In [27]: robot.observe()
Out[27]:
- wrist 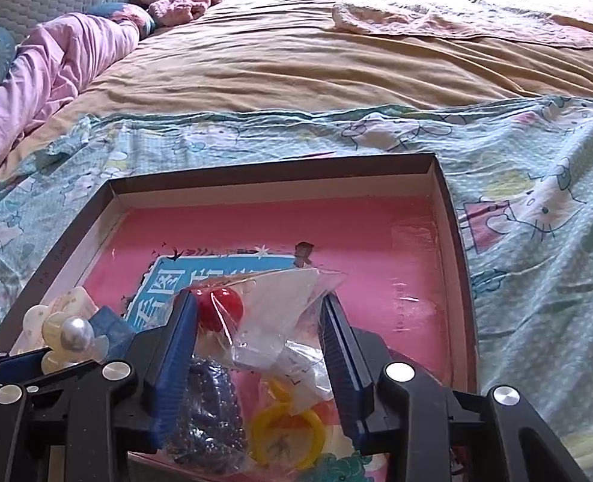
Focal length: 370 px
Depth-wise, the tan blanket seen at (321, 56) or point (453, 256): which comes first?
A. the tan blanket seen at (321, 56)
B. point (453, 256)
B
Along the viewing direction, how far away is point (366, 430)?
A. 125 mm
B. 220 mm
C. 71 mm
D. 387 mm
C
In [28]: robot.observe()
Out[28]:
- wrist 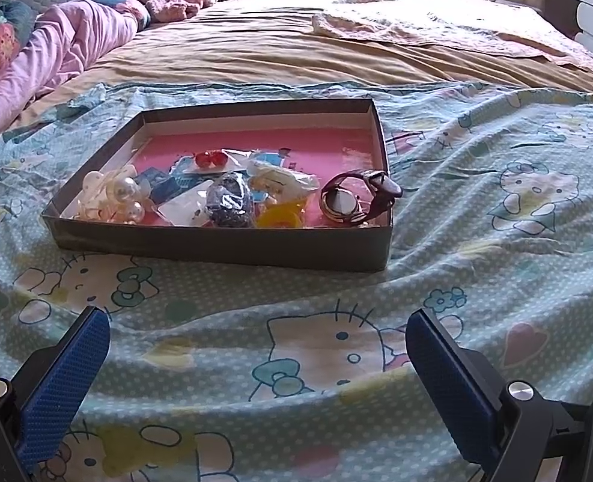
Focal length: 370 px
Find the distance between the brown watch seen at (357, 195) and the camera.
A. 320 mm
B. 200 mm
A
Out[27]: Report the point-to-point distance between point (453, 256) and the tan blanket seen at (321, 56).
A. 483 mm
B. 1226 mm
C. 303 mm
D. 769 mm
A
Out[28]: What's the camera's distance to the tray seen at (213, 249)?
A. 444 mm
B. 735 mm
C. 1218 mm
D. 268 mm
D
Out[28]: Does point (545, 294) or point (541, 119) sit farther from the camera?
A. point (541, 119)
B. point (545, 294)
A
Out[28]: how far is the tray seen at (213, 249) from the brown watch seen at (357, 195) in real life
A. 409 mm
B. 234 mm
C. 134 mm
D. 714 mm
C
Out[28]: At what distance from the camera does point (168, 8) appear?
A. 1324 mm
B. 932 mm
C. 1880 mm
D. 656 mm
A
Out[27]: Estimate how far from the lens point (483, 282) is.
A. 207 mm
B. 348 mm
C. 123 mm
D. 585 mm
A
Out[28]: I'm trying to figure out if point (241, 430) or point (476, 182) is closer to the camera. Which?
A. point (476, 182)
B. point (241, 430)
B
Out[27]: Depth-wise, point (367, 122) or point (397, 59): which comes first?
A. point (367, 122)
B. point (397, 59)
A
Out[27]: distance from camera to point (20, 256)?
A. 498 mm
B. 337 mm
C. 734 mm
B
